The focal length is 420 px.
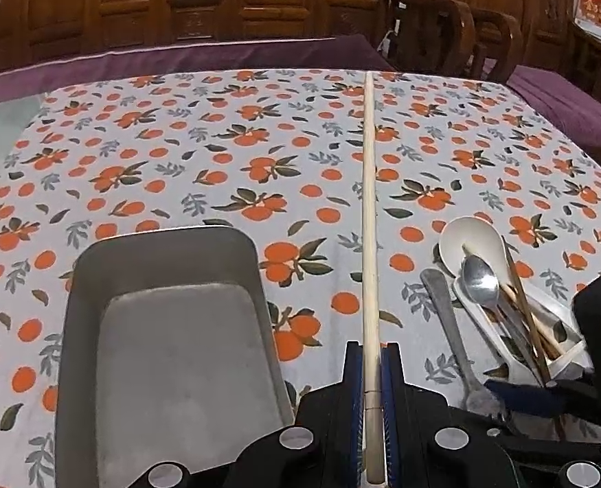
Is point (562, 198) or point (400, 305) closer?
point (400, 305)

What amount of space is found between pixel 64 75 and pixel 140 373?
1.04 m

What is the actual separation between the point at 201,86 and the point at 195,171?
0.804 feet

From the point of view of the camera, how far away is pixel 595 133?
2.969 feet

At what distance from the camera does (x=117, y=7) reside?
1.06 meters

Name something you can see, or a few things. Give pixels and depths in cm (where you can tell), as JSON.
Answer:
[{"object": "orange-print cloth", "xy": [237, 169], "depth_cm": 43.3}, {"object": "pale chopstick", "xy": [369, 224]}, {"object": "grey metal tray", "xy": [168, 333], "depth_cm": 27.6}]

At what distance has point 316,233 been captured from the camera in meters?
0.36

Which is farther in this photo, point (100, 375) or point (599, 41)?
point (599, 41)

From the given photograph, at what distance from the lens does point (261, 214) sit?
1.244 ft

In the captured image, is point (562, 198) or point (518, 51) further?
point (518, 51)

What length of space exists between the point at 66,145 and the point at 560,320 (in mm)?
569

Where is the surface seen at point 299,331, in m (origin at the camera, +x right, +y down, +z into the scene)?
(-0.001, 0.060, 0.289)

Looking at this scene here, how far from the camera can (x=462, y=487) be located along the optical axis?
6.1 cm

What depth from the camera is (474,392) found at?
0.25 meters

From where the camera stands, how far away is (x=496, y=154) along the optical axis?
0.51 m

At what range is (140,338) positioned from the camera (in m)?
0.27

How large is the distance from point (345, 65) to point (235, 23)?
0.39 m

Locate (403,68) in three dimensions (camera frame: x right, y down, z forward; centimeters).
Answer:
(25.7, -46.3, 102.0)
